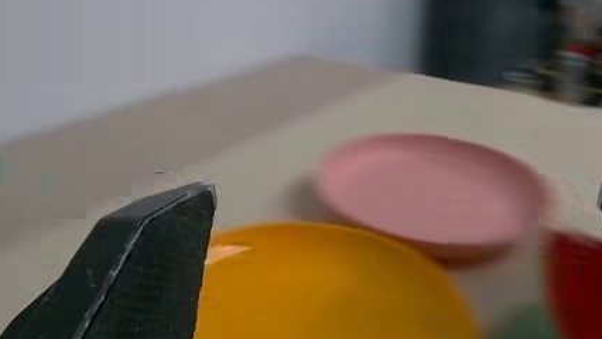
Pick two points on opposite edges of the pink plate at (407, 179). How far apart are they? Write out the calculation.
Physical span ≈ 18.1 cm
Edge pixels: (336, 149), (533, 234)
Apparent span = √((533 - 336)² + (234 - 149)²) = 215 px
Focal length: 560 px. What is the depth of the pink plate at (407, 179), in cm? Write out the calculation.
Distance from the camera = focal length × physical span / apparent span = 560 × 18.1 / 215 = 47.1 cm
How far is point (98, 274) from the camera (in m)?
0.07
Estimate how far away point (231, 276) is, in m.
0.34
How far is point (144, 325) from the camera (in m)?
0.07
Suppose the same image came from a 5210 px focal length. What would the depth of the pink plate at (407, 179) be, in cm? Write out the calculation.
Distance from the camera = focal length × physical span / apparent span = 5210 × 18.1 / 215 = 438.6 cm
